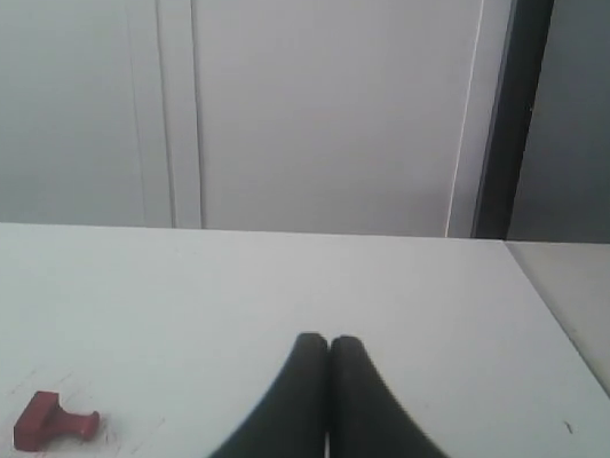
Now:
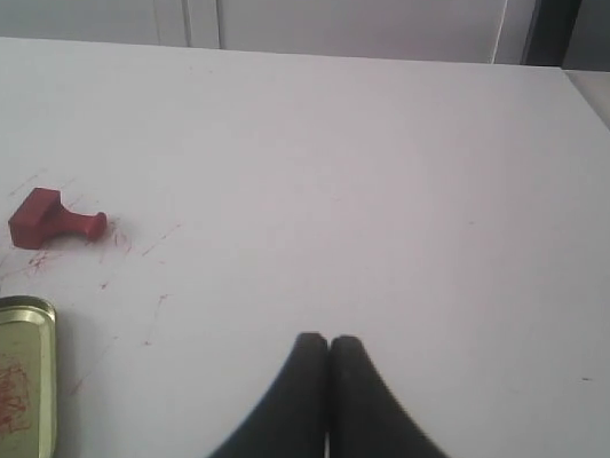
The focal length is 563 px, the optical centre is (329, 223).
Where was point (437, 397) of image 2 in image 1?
out of view
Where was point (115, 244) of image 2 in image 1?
[106, 443]
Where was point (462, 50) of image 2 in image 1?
[418, 222]
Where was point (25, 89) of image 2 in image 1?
[26, 279]
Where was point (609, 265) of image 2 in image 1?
[547, 446]
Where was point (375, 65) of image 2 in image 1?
[342, 242]
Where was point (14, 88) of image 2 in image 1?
[15, 278]
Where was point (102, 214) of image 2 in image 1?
[96, 413]
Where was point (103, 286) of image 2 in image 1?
out of view
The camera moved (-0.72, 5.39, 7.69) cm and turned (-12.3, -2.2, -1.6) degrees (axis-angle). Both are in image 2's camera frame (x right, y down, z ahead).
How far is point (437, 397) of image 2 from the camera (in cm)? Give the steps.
Match in image 1: out of view, so can't triangulate
Depth by eye ≈ 31.1 cm
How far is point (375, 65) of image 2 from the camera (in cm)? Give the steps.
Match in image 1: (342, 242)
Lens distortion: small
With the camera's turn undone = (342, 242) rotated by (12.3, 2.2, 1.6) degrees = (365, 121)
Disparity in y = 121 - 65 = 56 px
Pixels from centre = 121 - 223 = -102 px
Depth = (focal length · move down - pixels from centre · move ahead) / disparity = (563 · 5.39 - (-102) · 7.69) / 56 = (3034.57 - (-784.38)) / 56 = 3818.95 / 56 = 68.2 cm
